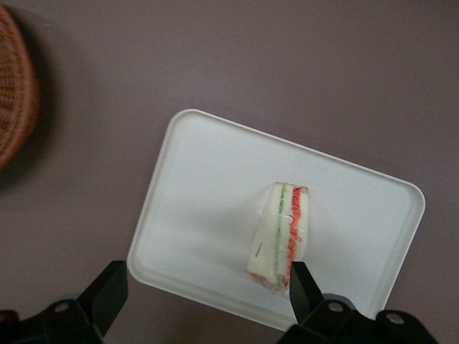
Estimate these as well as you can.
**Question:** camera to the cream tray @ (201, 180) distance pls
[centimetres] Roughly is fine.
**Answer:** 40 centimetres or so.

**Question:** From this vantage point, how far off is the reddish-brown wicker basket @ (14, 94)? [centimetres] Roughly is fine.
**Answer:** Roughly 38 centimetres from the viewpoint.

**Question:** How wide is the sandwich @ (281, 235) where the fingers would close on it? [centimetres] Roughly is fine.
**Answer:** About 7 centimetres across.

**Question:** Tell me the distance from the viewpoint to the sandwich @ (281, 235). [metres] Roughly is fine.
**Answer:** That's 0.35 metres.

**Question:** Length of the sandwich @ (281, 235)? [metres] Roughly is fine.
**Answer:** Approximately 0.14 metres.

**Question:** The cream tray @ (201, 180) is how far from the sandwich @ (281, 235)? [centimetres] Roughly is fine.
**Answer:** 14 centimetres or so.

